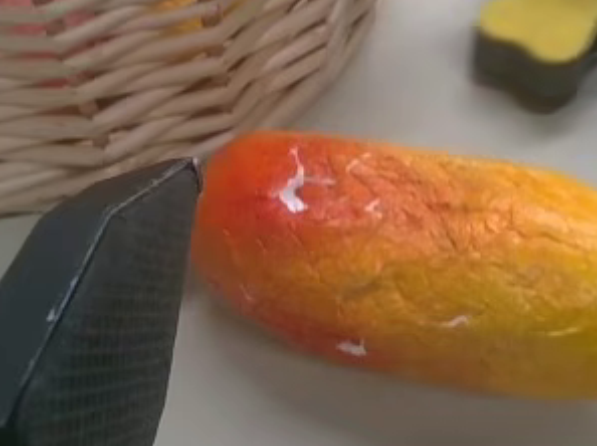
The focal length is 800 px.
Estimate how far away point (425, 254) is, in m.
0.159
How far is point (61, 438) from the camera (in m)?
0.062
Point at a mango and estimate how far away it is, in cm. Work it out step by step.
Position in the image: (417, 264)
Opposite edges: (438, 384), (472, 159)
Apparent size = √((472 − 438)² + (384 − 159)²) = 228 px
Real size ≈ 4.8 cm
Distance from the camera = focal length × real size ÷ apparent size = 800 × 4.8 ÷ 228 = 16.8 cm
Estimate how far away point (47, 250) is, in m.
0.070
